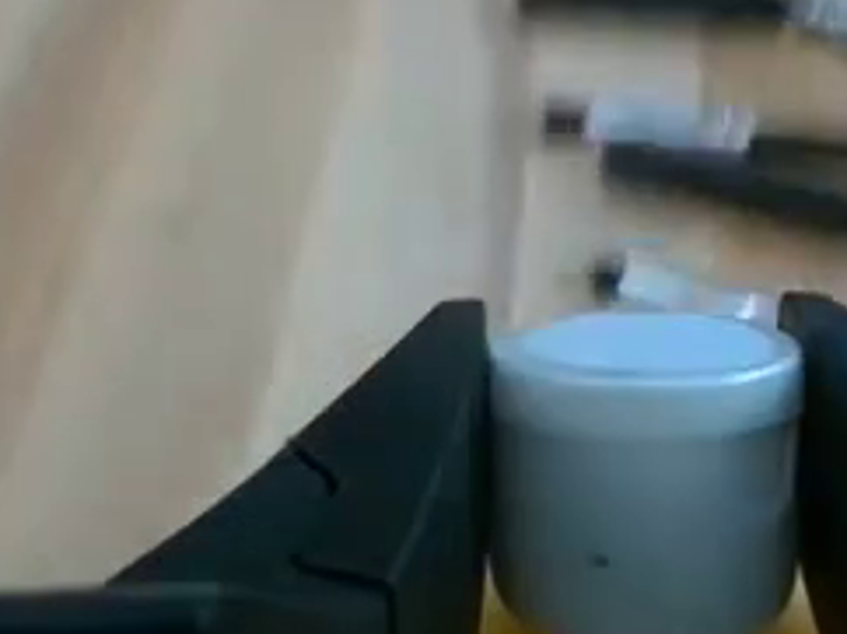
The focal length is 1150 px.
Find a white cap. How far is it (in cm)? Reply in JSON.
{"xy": [642, 397], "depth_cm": 8.4}
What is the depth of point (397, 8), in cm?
30.8
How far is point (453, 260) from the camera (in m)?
0.251
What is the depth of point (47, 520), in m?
0.200
